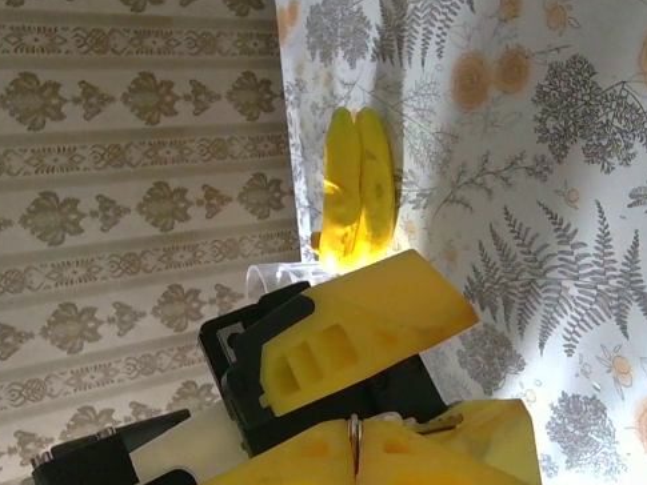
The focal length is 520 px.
(1) Figure out whether the spot at pixel column 198, row 180 or the spot at pixel column 180, row 419 is nearer the camera.
Solution: The spot at pixel column 180, row 419
(2) Figure out whether the spot at pixel column 540, row 144 or the spot at pixel column 414, row 144 is nearer the camera.
Solution: The spot at pixel column 540, row 144
(3) Figure out whether the spot at pixel column 428, row 108 or the spot at pixel column 552, row 157 is nearer the camera.
Solution: The spot at pixel column 552, row 157
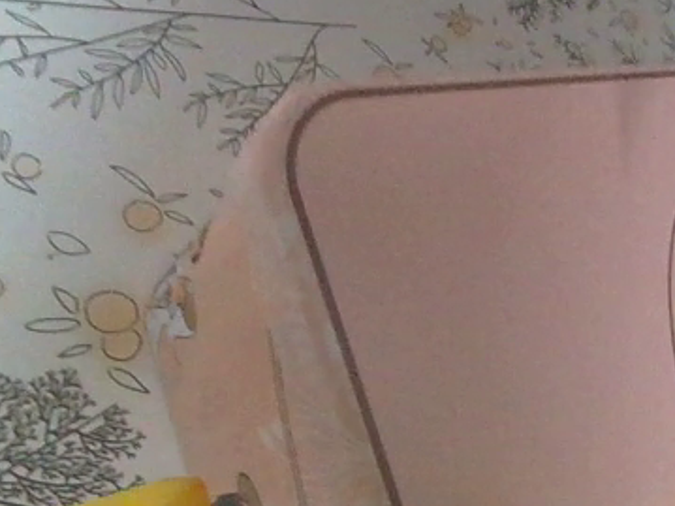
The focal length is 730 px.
(4) Figure out whether the spot at pixel column 512, row 454 or the spot at pixel column 674, row 53 is nearer the camera.
Solution: The spot at pixel column 512, row 454
(5) Figure out whether the spot at pixel column 141, row 347 or the spot at pixel column 621, row 136 is nearer the camera.
Solution: The spot at pixel column 621, row 136
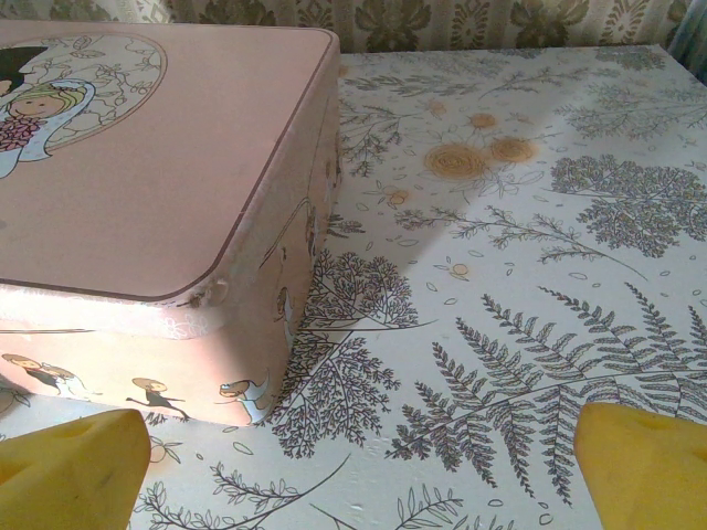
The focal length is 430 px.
(6) Figure out whether the spot at pixel column 613, row 134 or the spot at pixel column 256, row 367 is nearer the camera.
Solution: The spot at pixel column 256, row 367
(7) Figure out whether the spot at pixel column 218, row 34 or the spot at pixel column 559, row 205 is nearer the camera.
Solution: The spot at pixel column 218, row 34
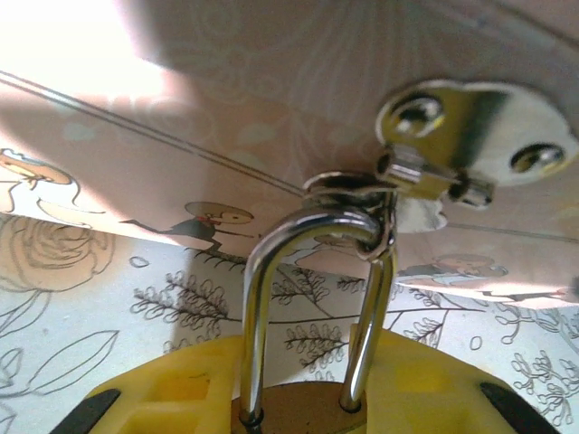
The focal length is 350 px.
(8) Figure out whether the spot at pixel column 254, row 177 or the spot at pixel column 512, row 363 is nearer the camera.
Solution: The spot at pixel column 254, row 177
(9) Figure out whether the spot at pixel column 418, row 122 or the spot at pixel column 338, row 353 is nearer the camera.
Solution: The spot at pixel column 418, row 122
